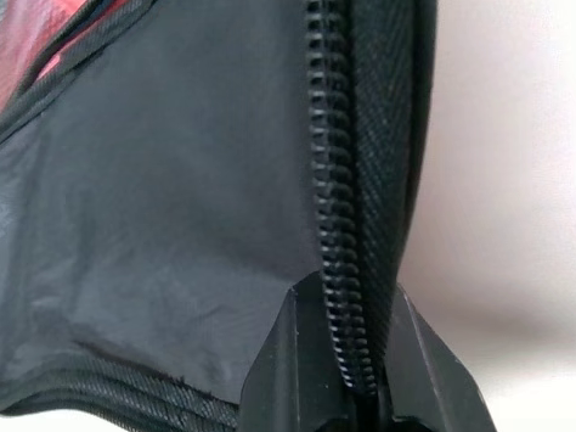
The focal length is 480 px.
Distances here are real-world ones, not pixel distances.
need distance the spot at pixel (316, 101) to the spot at pixel (125, 43)
Use a full sentence.
Answer: A straight line from the spot at pixel (316, 101) to the spot at pixel (125, 43) would be 135 millimetres long.
Distance of the spot at pixel (125, 43) from camera < 80 millimetres?
Answer: no
Work out how far the spot at pixel (419, 380) is from the spot at pixel (74, 353). Use a full sentence.
Answer: The spot at pixel (74, 353) lies at a distance from the spot at pixel (419, 380) of about 128 millimetres.
Quick check: how far is the spot at pixel (128, 408) from the spot at pixel (372, 371)? Use a full sentence.
Answer: The straight-line distance between the spot at pixel (128, 408) and the spot at pixel (372, 371) is 92 millimetres.
Let me know the depth of the spot at pixel (128, 45). Use a full sentence.
Answer: The camera is separated from the spot at pixel (128, 45) by 171 millimetres.
